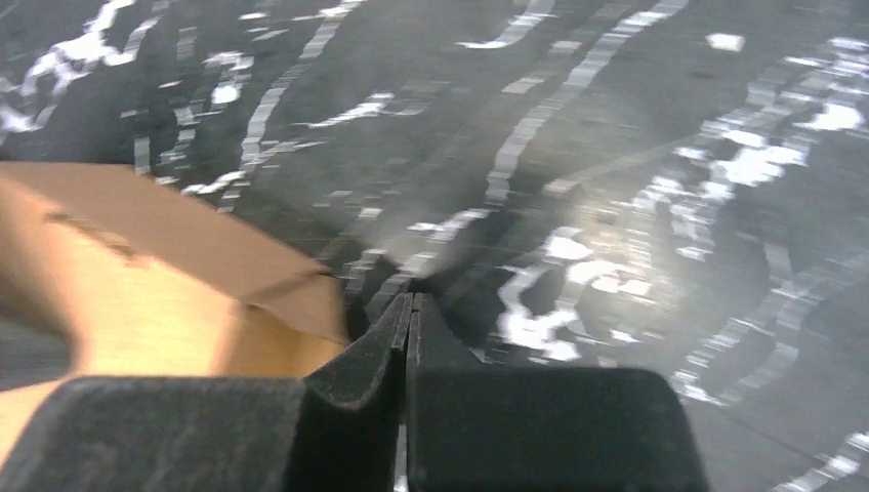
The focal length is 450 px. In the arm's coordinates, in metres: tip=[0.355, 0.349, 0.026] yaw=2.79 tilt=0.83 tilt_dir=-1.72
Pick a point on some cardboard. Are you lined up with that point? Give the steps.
Cardboard: pixel (179, 296)
Where the gripper would land if lowered straight down: (415, 300)
Offset right in the picture ≈ -0.047 m
Offset up in the picture ≈ 0.009 m
Picture right, in the arm's axes = (cos(yaw), sin(yaw)) = (cos(2.79), sin(2.79)) = (-0.939, 0.344)
Picture up, in the arm's axes = (-sin(yaw), cos(yaw)) = (-0.344, -0.939)
Move = offset right × picture right + offset up × picture up = -0.047 × (-0.939, 0.344) + 0.009 × (-0.344, -0.939) = (0.041, -0.025) m
Goal = tip + move = (0.355, 0.349) + (0.041, -0.025) = (0.396, 0.324) m
Length of the move = √(0.041² + (-0.025)²) = 0.048 m
Lined up (within 0.02 m)? 0.048 ≥ 0.02, so no
